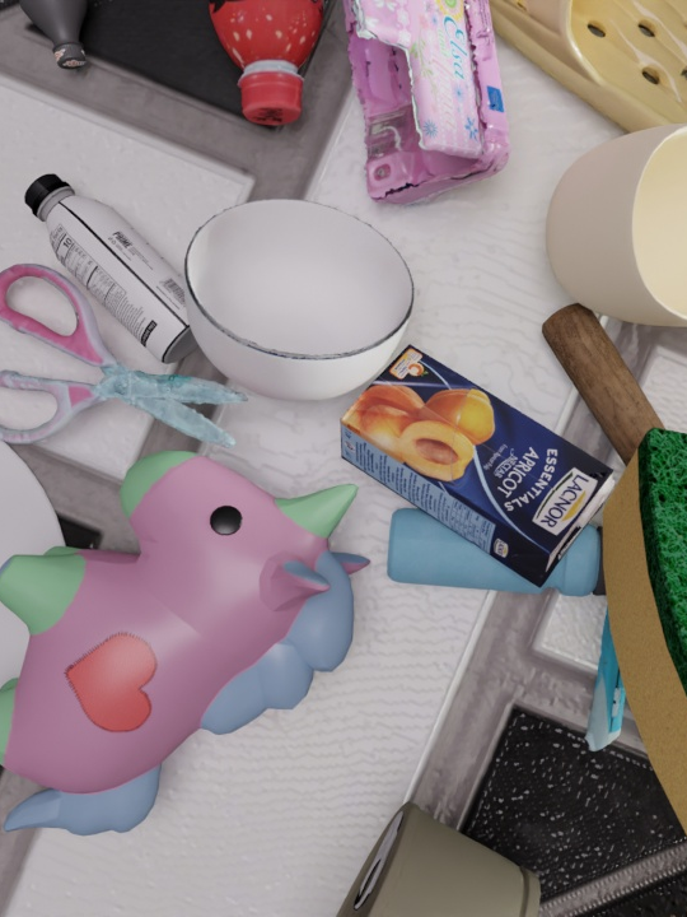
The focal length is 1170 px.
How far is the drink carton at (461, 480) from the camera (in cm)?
59.5
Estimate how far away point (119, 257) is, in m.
0.600
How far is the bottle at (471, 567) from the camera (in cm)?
61.7
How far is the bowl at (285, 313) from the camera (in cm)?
59.8
